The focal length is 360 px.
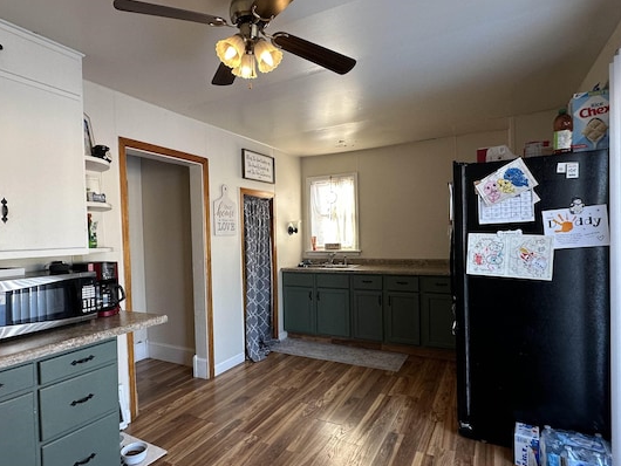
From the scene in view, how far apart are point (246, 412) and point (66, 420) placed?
1420 millimetres

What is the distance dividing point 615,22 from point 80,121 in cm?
311

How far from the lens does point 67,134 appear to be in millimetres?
2102

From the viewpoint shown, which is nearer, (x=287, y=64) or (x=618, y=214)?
(x=618, y=214)

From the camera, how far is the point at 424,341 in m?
4.05

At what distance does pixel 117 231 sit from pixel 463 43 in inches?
105

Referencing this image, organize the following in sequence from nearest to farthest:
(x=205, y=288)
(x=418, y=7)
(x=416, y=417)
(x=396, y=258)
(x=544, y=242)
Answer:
(x=418, y=7), (x=544, y=242), (x=416, y=417), (x=205, y=288), (x=396, y=258)

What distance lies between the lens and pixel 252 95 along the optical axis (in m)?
2.88

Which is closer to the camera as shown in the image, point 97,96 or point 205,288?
point 97,96

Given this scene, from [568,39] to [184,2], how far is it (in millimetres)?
2213

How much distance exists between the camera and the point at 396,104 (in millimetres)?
3283

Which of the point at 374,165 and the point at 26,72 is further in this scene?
the point at 374,165

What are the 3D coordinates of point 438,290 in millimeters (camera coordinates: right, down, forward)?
(1371, 630, 3990)

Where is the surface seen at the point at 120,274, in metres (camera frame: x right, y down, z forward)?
(-1.46, 0.32, 2.68)

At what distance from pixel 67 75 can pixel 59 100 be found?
0.54 feet

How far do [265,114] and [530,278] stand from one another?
2462 millimetres

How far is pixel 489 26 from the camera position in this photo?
209cm

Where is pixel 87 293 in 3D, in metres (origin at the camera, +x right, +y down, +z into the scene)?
(-1.31, 0.36, 2.05)

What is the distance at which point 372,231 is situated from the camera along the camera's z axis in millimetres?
4954

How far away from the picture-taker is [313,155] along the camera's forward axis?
524cm

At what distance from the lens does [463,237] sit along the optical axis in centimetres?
244

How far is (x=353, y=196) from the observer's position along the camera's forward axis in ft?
16.6

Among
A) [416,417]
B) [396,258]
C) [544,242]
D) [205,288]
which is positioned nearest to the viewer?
[544,242]
